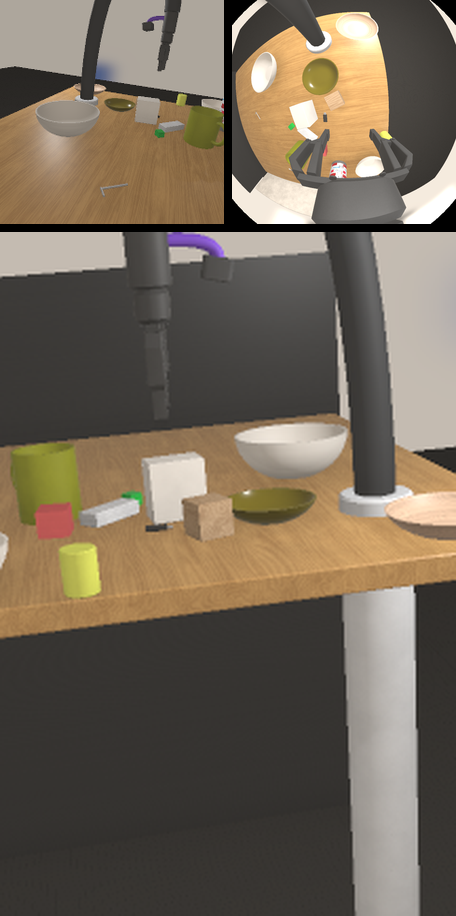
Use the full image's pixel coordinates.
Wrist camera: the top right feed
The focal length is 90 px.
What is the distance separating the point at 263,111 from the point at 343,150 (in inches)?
16.70

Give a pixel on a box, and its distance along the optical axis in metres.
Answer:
(304, 114), 0.217 metres

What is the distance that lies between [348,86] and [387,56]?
1182mm

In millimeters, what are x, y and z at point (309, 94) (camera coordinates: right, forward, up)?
(-117, 279, 60)

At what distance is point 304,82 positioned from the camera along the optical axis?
9.74 inches

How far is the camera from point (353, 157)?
1.096ft

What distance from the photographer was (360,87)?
0.27 meters

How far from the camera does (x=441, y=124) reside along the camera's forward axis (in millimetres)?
1190

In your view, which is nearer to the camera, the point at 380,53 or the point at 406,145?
the point at 380,53

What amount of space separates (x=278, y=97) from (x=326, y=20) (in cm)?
36.7

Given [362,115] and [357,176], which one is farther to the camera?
[357,176]

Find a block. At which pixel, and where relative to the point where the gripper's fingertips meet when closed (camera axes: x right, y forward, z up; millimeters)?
(334,100), offset (-35, 98, 66)

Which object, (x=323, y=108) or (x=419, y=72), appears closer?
(x=323, y=108)

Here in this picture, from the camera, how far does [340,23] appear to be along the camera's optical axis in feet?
0.65

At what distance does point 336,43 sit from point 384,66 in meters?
0.18

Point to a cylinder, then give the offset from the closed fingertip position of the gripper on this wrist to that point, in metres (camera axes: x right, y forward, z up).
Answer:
(385,135), offset (0.131, 0.129, -0.045)

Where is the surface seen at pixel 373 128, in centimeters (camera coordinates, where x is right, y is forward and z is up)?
(10.4, 30.0, -5.8)

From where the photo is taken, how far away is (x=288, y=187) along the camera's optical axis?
0.39m

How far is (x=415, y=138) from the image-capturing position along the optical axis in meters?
1.28

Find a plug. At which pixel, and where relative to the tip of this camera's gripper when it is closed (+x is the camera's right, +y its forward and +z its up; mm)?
[324,117], offset (-73, 149, 17)

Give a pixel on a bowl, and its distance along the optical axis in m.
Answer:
[320,76], 0.260 m

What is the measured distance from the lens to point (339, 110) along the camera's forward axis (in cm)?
28.8
